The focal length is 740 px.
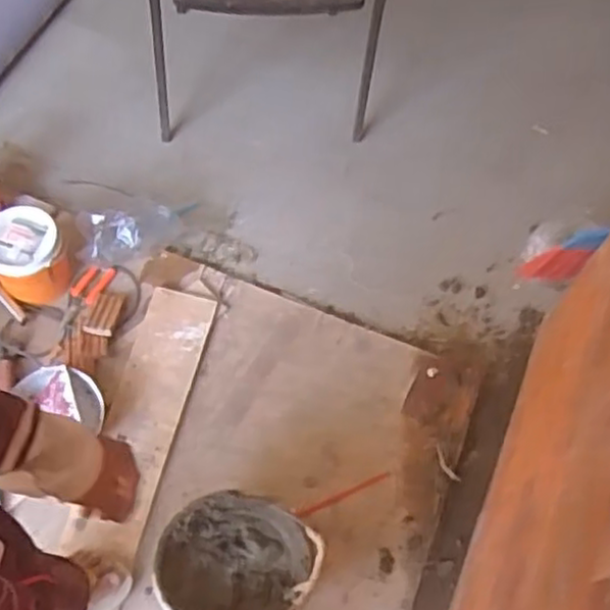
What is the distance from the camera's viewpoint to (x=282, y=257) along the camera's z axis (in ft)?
5.483

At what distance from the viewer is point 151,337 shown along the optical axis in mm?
1553

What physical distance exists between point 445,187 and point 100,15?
0.971m

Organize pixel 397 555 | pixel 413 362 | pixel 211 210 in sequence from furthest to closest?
pixel 211 210 → pixel 413 362 → pixel 397 555

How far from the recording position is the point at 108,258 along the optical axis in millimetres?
1593

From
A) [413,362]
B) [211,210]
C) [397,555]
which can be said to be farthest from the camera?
[211,210]

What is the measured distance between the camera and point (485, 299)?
1640 millimetres

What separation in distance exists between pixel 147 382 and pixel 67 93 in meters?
0.835

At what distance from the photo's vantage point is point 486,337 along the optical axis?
5.217ft

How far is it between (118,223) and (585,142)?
121.4 centimetres

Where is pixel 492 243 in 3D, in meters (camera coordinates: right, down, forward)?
(0.448, -0.148, 1.792)

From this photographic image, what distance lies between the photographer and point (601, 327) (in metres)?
1.165

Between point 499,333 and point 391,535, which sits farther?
point 499,333

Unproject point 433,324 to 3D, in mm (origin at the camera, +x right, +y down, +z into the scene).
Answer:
(279, 43, 1625)

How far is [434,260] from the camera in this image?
173.4 centimetres

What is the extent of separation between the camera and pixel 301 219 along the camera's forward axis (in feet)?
5.754

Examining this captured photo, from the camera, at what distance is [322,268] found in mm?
1664

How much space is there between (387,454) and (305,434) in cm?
16.8

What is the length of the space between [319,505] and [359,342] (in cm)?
36.0

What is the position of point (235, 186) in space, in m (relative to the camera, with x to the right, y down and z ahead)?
(-0.170, -0.289, 1.779)

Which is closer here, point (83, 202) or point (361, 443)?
point (361, 443)

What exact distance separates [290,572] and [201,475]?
0.289 m
